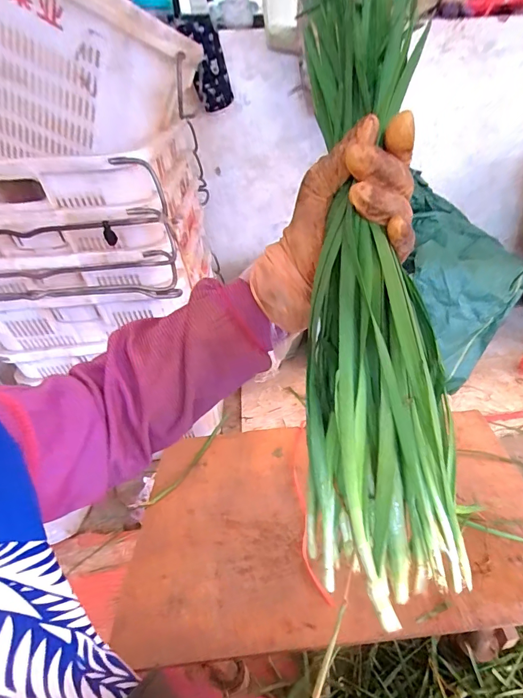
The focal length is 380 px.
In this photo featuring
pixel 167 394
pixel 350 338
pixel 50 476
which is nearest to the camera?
pixel 350 338

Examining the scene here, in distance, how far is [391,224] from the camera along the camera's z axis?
25.0cm

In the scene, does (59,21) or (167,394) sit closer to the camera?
(167,394)

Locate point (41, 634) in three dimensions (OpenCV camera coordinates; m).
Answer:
(-0.130, 0.176, 0.215)

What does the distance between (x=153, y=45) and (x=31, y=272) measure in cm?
45.0

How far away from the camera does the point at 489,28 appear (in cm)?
129.0

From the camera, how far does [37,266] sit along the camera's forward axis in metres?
0.817

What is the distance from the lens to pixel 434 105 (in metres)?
1.334

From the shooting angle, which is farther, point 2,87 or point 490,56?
point 490,56

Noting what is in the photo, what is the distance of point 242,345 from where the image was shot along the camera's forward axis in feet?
0.993

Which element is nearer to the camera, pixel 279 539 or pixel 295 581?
pixel 295 581

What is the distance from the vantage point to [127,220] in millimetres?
778

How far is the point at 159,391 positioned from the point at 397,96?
0.860ft

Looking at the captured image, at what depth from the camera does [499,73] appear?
130.9 centimetres

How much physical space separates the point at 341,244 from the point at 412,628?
1.426ft

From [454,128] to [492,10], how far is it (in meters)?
0.298

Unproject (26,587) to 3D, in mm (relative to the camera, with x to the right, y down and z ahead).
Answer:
(-132, 141, 212)

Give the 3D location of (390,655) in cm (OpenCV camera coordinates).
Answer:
(23.7, 56.6, 54.6)

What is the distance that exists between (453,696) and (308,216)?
737 mm

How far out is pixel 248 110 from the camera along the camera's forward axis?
1.353 metres

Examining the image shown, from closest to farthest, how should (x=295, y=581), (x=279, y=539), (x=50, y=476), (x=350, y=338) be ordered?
(x=350, y=338)
(x=50, y=476)
(x=295, y=581)
(x=279, y=539)

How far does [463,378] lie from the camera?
1170 millimetres

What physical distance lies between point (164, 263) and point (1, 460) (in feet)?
2.044
